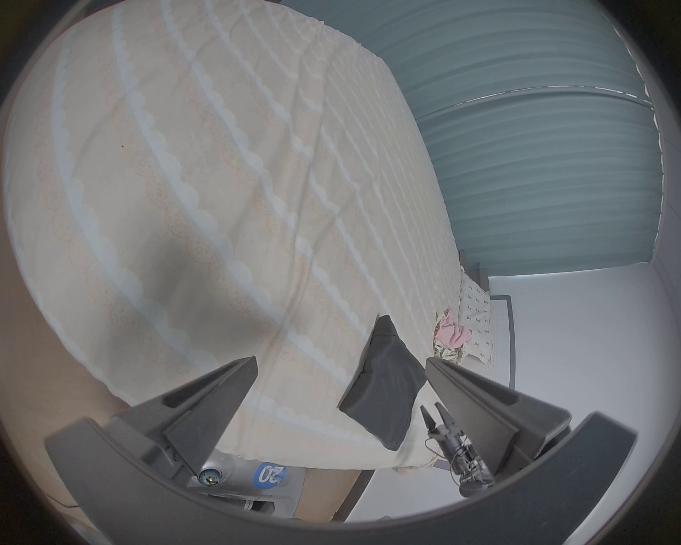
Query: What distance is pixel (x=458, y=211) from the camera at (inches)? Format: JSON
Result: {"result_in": 55.9}
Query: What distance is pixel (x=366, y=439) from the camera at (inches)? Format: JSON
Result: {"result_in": 10.9}
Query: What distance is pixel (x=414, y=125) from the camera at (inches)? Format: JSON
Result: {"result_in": 31.8}
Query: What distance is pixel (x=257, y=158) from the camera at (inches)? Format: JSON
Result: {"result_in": 6.4}
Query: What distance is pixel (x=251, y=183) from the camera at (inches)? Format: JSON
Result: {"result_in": 6.3}
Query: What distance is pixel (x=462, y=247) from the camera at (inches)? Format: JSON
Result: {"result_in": 65.5}
